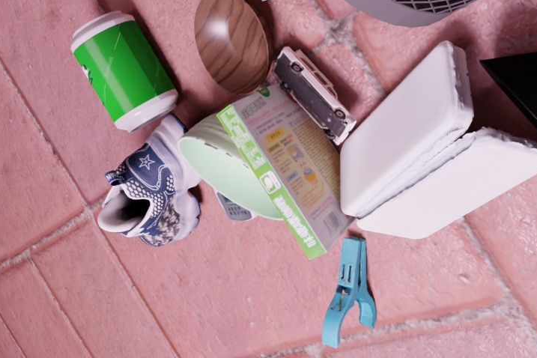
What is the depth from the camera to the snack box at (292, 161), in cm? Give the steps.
Opposite edges: (249, 94), (340, 236)
Actual size across the line of sight ≈ 17.4 cm
Apparent size = √((340 − 249)² + (236 − 94)²) = 169 px
Focal length ≈ 690 px
Depth = focal length × actual size ÷ apparent size = 690 × 17.4 ÷ 169 = 71.0 cm
